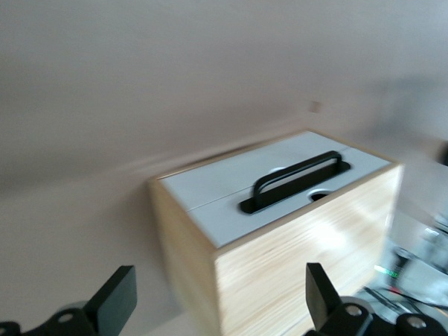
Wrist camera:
Input: what sideways move puts the gripper in line with the box at <235, 261>?
Output: Looks like 0.2 inches right.
Input: What forward distance along the approach axis separates the fingertips from the handle at <283, 173>?
Output: It's 8.2 inches.
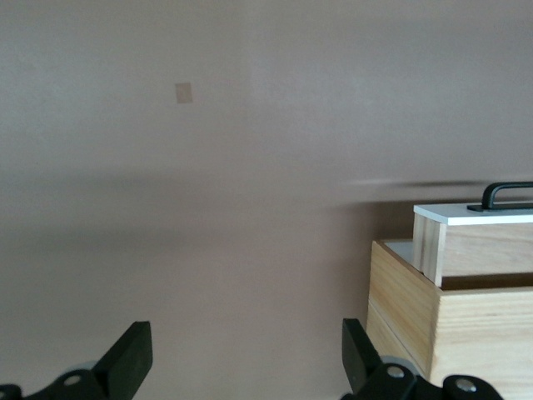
Input: what sideways move puts the gripper in line with the handle at <489, 193>?
Output: Looks like 11.2 inches right.
Input: What forward distance along the approach axis separates the fingertips from the handle at <489, 193>?
Output: It's 9.5 inches.
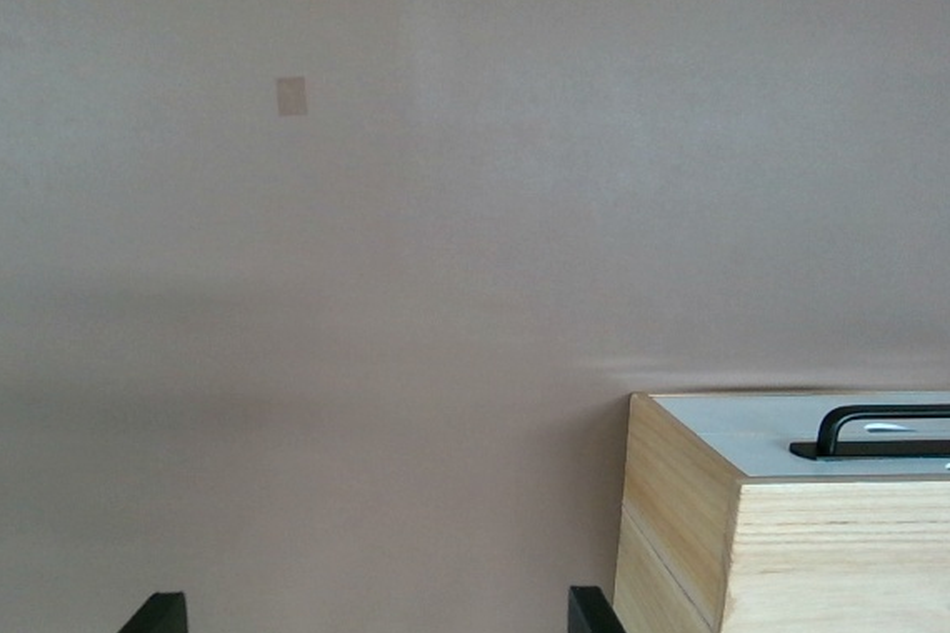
Input: what sideways move puts the gripper in line with the box at <780, 573>?
Output: Looks like 9.4 inches right.
Input: What forward distance along the approach axis separates the fingertips from the box at <780, 573>?
Output: It's 9.4 inches.
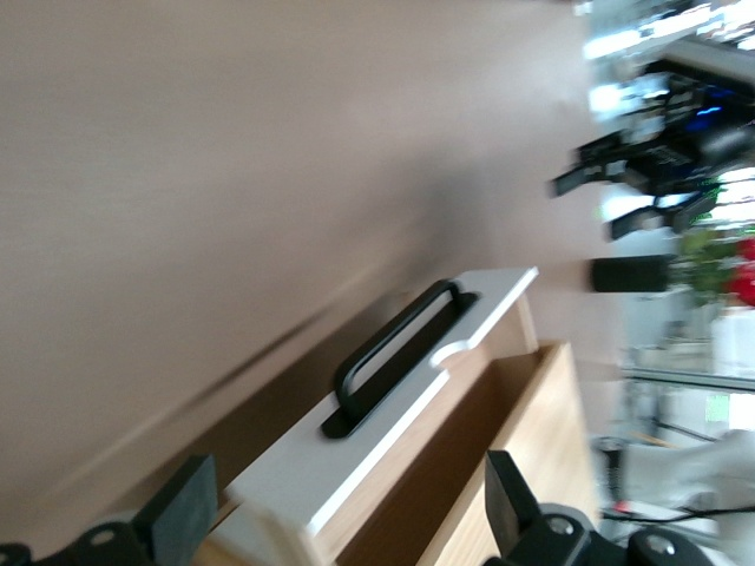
Input: what sideways move puts the gripper in line with the handle at <352, 412>?
Output: Looks like 0.3 inches left.
Input: What forward distance along the approach axis separates the fingertips from the handle at <352, 412>?
Output: It's 5.2 inches.
